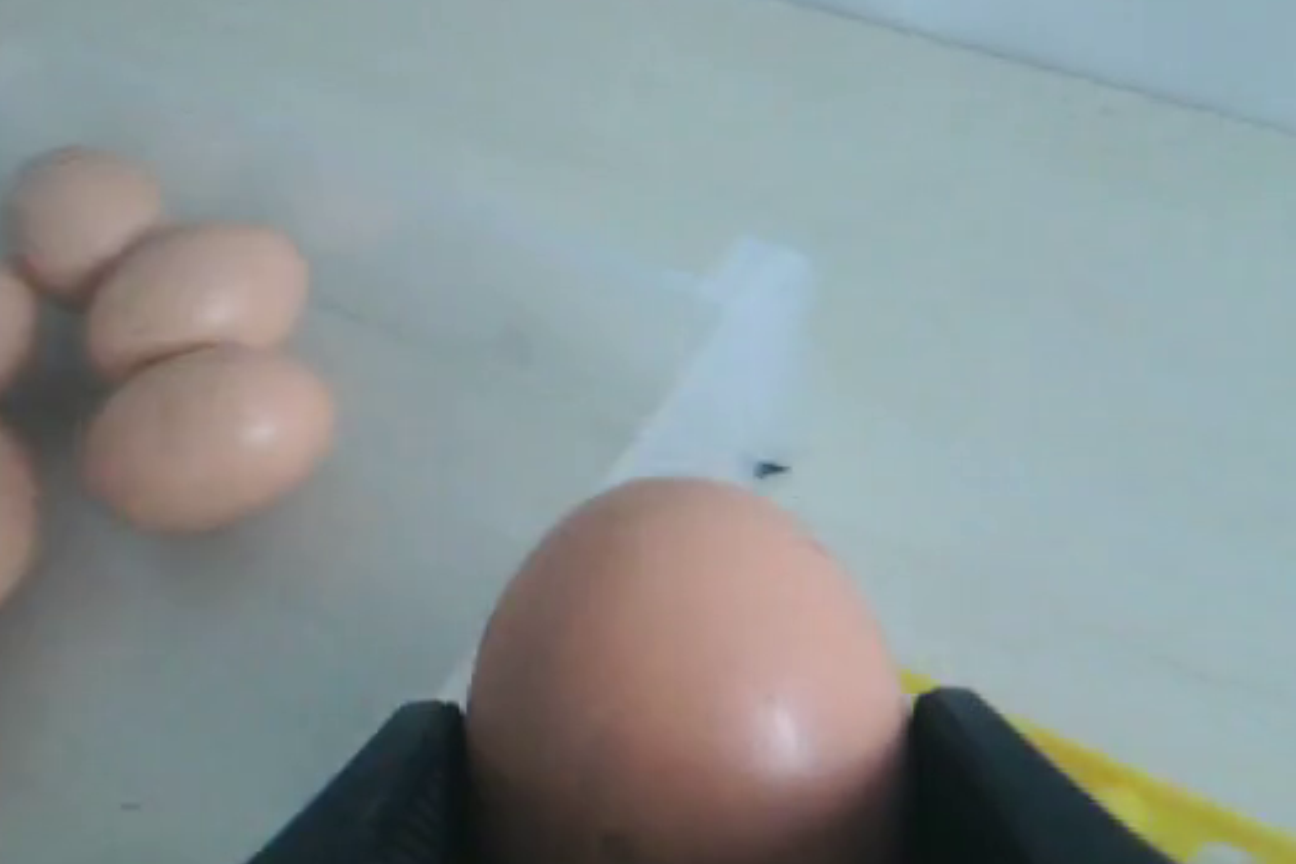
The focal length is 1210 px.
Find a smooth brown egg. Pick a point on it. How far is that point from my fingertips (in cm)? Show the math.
Where the fingertips would meet: at (686, 789), depth ≈ 12.0 cm
Smooth brown egg: at (77, 206), depth ≈ 32.2 cm
Forward = object depth - fingertip depth = 32.2 - 12.0 = 20.2 cm
Right of the fingertips ≈ -15.7 cm
Down from the fingertips ≈ -9.7 cm
Distance = √(forward² + right² + down²) = √(20.2² + (-15.7)² + (-9.7)²) = 27.4 cm
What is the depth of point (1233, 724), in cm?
27.5
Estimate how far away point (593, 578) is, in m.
0.105
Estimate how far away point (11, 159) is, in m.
0.346
